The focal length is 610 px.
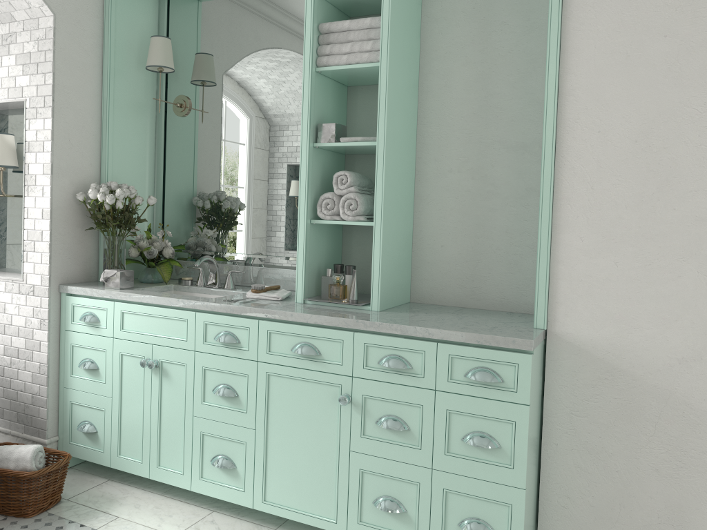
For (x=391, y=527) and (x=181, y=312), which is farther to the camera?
(x=181, y=312)

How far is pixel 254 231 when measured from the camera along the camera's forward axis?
396 cm

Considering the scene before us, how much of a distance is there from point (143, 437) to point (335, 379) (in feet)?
4.27

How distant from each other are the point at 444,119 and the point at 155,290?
2.04 metres

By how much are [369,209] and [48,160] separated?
1956 millimetres

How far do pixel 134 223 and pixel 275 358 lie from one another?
1.43 metres

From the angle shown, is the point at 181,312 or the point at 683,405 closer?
the point at 683,405

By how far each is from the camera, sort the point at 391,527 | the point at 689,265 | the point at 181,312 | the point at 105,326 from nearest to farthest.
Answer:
the point at 689,265, the point at 391,527, the point at 181,312, the point at 105,326

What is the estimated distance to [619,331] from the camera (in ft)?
8.64

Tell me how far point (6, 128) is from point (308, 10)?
228 centimetres

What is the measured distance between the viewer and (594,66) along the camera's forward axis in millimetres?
2661

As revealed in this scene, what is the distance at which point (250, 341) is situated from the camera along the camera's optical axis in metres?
3.11

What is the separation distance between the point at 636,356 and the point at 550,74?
4.21 feet

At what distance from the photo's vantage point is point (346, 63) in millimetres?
3218

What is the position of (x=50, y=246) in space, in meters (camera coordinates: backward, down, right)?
(-3.65, 0.04, -1.81)

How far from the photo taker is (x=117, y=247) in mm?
3754

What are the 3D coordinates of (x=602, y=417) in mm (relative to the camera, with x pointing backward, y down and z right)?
(-2671, 777, 1087)

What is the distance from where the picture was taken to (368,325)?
2.82 meters

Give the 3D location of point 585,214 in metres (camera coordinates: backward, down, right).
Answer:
(-2.69, -0.11, 1.02)

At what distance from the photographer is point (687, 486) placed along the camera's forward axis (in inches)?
99.7

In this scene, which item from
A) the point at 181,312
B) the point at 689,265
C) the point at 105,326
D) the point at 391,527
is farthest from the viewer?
the point at 105,326

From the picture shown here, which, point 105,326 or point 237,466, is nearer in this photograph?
point 237,466

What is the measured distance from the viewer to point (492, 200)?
3285 mm
